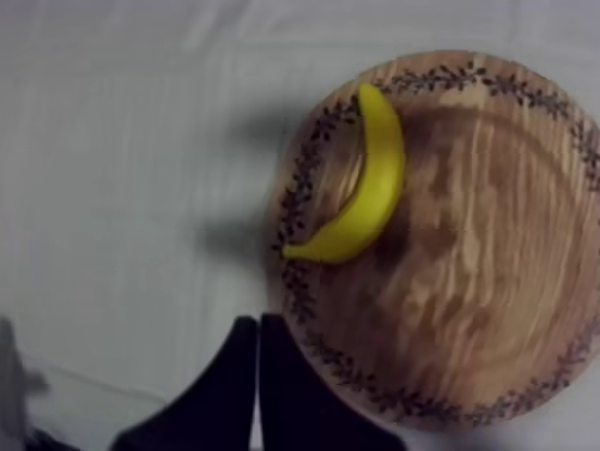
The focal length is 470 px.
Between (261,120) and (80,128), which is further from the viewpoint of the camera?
(80,128)

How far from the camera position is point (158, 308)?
422 mm

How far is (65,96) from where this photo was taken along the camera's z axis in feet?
1.469

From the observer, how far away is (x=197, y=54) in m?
0.409

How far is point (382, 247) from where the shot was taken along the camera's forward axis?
0.371 metres

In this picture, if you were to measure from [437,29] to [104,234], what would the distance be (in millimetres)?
366

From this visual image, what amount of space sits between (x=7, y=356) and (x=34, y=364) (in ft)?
0.167

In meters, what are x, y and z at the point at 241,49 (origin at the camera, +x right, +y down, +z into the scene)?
(-0.052, -0.159, 0.399)

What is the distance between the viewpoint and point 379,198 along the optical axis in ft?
1.110

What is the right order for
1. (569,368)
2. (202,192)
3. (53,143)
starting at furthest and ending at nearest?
(53,143) > (202,192) > (569,368)

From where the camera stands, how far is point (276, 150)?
1.288 ft

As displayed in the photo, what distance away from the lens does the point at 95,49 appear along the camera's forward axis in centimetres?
43.8

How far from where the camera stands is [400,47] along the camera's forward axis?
365mm

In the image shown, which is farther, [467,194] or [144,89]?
[144,89]

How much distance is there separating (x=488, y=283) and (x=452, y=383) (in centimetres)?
8.7

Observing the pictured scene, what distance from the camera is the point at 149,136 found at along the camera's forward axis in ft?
1.385

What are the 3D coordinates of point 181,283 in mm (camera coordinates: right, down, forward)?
(-108, 53, 416)

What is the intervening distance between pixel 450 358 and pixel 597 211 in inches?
6.67

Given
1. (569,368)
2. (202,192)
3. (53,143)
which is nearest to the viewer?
(569,368)

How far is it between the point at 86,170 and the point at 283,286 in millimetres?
238

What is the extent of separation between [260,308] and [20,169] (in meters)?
0.325

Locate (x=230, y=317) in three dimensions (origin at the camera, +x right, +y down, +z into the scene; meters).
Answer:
(-0.061, 0.081, 0.404)

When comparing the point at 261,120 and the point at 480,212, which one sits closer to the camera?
the point at 480,212
